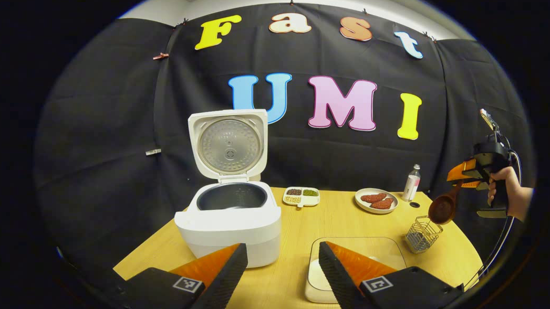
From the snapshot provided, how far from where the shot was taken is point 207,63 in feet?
2.58

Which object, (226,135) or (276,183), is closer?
(226,135)

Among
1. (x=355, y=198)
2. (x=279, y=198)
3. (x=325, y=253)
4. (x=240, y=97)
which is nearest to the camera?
(x=325, y=253)

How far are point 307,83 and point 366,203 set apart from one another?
70.0 centimetres

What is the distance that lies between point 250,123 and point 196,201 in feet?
1.00

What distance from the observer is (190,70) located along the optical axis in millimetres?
796

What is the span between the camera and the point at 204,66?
79.2 centimetres

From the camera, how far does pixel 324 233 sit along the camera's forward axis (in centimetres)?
47.5

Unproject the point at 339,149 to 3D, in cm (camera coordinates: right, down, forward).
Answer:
(32.4, -3.5, 80.3)

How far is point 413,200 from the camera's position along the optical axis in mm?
612

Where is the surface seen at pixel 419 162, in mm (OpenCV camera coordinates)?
(852, 27, 716)

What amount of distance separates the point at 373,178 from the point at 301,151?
431mm

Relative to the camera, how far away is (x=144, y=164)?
774 millimetres

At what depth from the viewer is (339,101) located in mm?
748

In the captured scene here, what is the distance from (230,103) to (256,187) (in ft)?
1.87

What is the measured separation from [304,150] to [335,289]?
78.0cm

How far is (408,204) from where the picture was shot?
0.58 metres

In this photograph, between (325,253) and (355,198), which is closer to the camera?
(325,253)

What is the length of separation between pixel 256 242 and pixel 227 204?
0.28 m

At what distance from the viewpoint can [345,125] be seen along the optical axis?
77.2 centimetres

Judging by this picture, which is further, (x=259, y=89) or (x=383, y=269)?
(x=259, y=89)

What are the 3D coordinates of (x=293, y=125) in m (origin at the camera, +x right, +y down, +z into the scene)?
(0.092, -0.167, 0.818)

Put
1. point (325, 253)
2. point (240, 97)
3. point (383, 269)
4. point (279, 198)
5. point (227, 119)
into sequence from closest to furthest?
point (383, 269), point (325, 253), point (227, 119), point (279, 198), point (240, 97)
